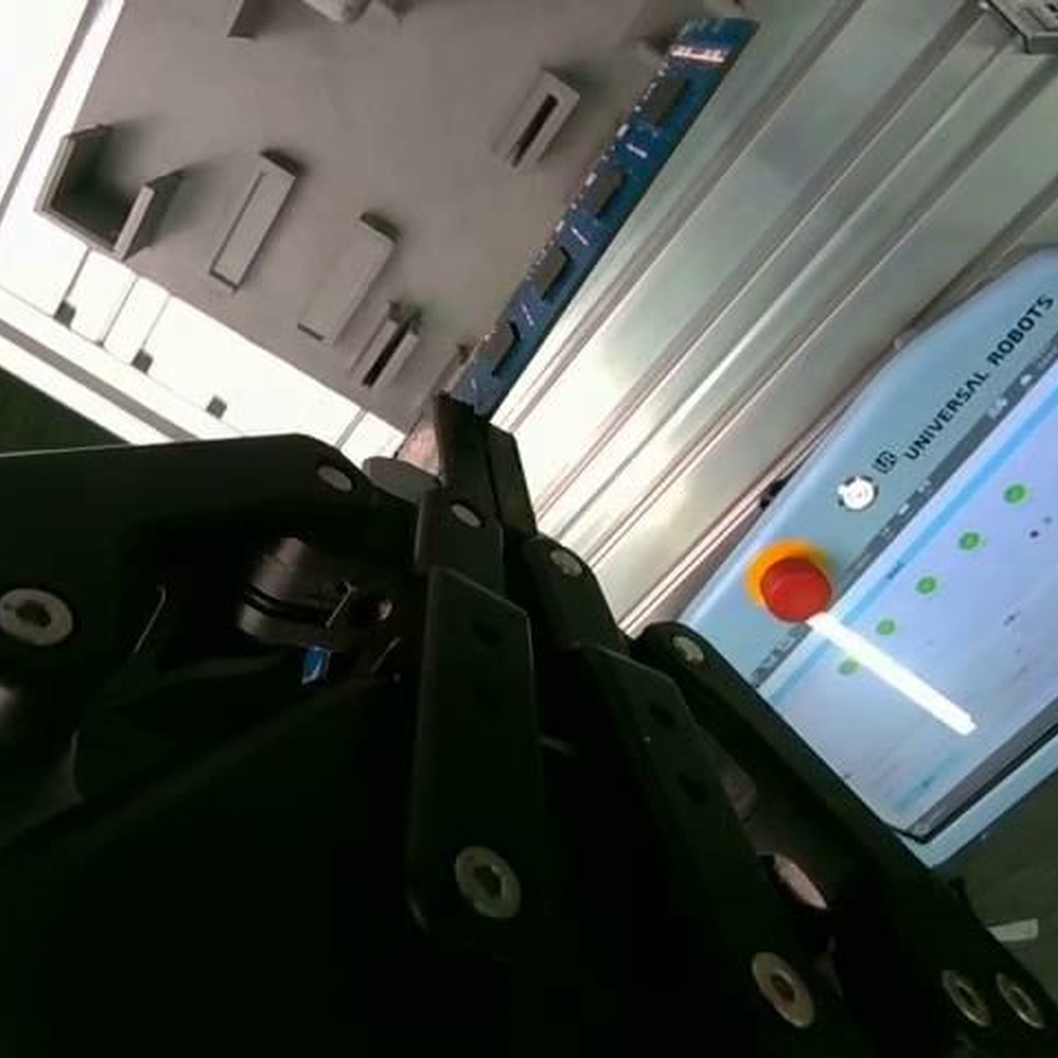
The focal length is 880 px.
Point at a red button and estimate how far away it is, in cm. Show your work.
Pixel: (796, 589)
Endpoints: (780, 560), (810, 619)
Size in pixels = √((810 - 780)² + (619 - 560)²) = 66 px
Physical size ≈ 3.0 cm
Distance from the camera = focal length × physical size / size in pixels = 880 × 3.0 / 66 = 40.0 cm
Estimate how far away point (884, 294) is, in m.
0.38
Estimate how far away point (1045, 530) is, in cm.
39.7
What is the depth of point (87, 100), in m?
0.35
